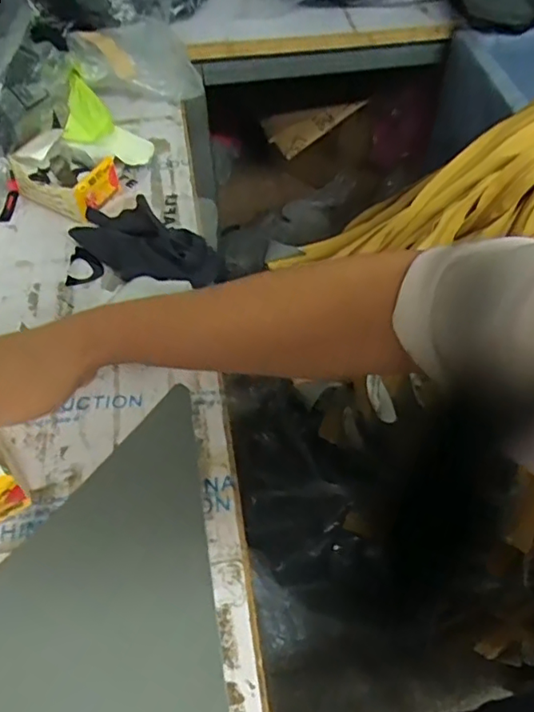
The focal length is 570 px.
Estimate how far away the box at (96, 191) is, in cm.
59.2
